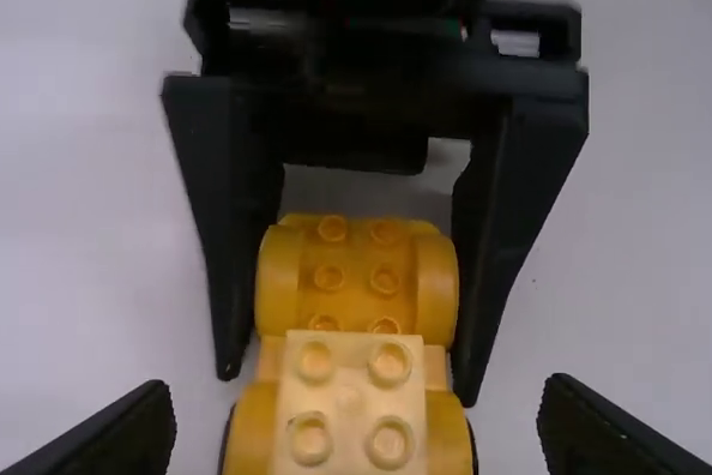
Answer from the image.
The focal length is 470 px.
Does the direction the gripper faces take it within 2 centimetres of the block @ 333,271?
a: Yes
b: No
a: Yes
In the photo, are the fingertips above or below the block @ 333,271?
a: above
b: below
b: below
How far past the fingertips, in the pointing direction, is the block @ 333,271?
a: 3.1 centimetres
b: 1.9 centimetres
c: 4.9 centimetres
c: 4.9 centimetres
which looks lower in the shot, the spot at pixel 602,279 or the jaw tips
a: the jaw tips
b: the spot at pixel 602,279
a: the jaw tips
